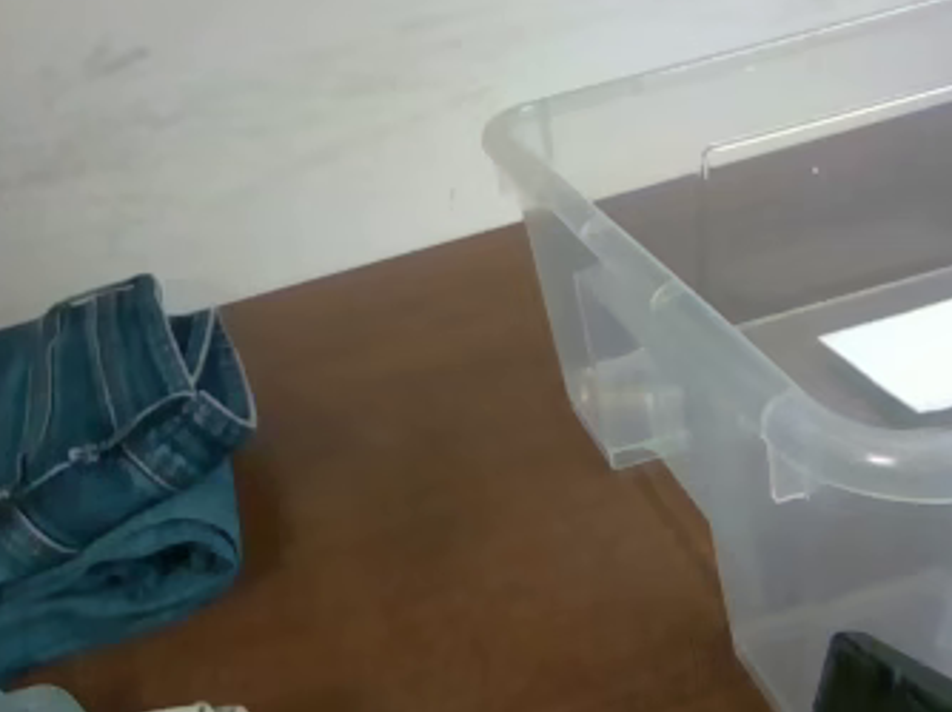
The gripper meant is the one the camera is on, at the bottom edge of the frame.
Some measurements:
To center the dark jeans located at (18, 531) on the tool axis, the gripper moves 13.6 cm left and 14.3 cm down.
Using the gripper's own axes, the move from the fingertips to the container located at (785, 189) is 18.5 cm right, 4.1 cm down and 33.8 cm forward.
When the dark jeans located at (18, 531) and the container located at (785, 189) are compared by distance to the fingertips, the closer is the dark jeans.
